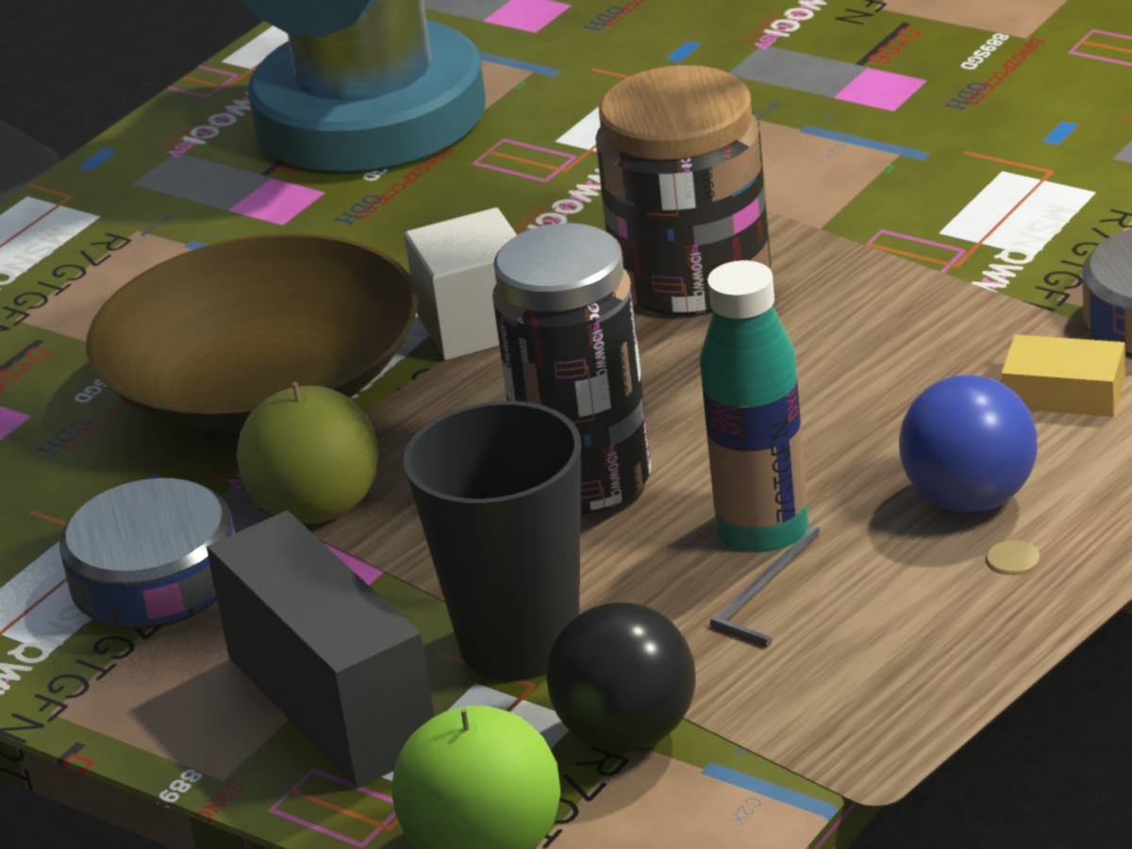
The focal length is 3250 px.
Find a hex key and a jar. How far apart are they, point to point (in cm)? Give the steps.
Hex key: pixel (755, 588), depth ≈ 154.4 cm
Jar: pixel (576, 349), depth ≈ 155.6 cm
Difference across the image ≈ 14.2 cm
Depth difference = 155.6 - 154.4 = 1.2 cm
Distance = sqrt(difference across the image^2 + depth difference^2) = sqrt(14.2^2 + 1.2^2) = 14.3 cm
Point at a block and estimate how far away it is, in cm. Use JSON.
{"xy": [1066, 374], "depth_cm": 163.4}
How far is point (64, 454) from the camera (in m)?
1.713
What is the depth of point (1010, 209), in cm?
181.7
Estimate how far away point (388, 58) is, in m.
1.925
